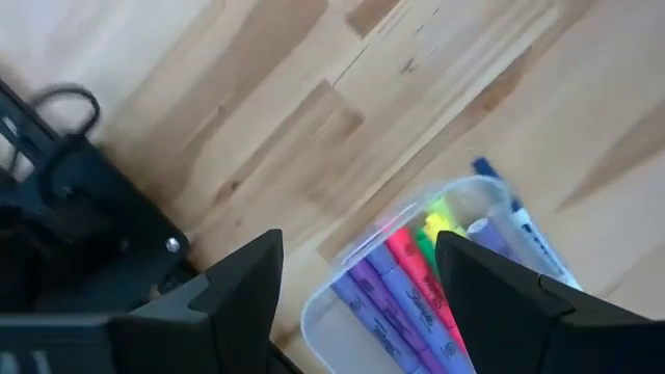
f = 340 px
Question: Sideways distance, fingertips to the red marker @ [402, 245]? Measure in centimetres. Reply in plain English.
Answer: Around 3.8 cm to the right.

Question: For alignment with the blue pen @ [481, 164], what lateral step should the arm take? Measure in centimetres. Reply in plain English.
Answer: 10.0 cm to the right.

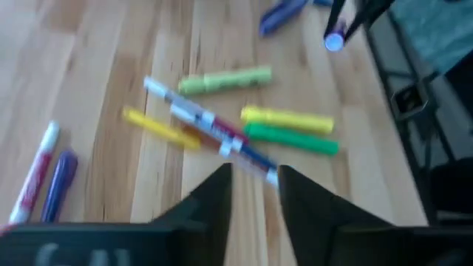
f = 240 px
Question: Sideways distance, fingertips to the light green marker @ [208, 83]? Measure in centimetres. Reply in plain English.
Answer: Around 4.7 cm to the left.

Question: For alignment with the pink marker @ [24, 207], what lateral step should the arm take? Measure in centimetres. Reply in plain English.
Answer: 18.2 cm to the left.

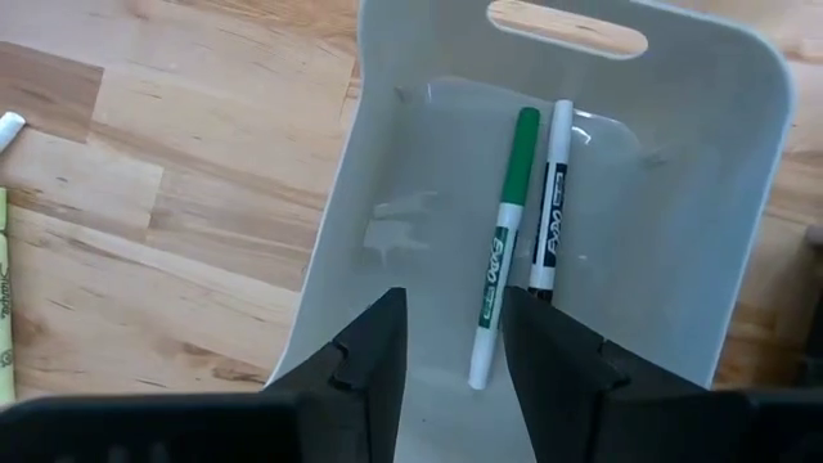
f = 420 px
Question: Sideways distance, fingertips to the white bin @ [684, 107]? Measure in centimetres. Reply in plain English.
Answer: Around 9.6 cm to the right.

Question: For alignment with the white-barrelled green marker @ [518, 172], what lateral step should the arm take? Measure in centimetres. Reply in plain English.
Answer: 3.7 cm to the right.

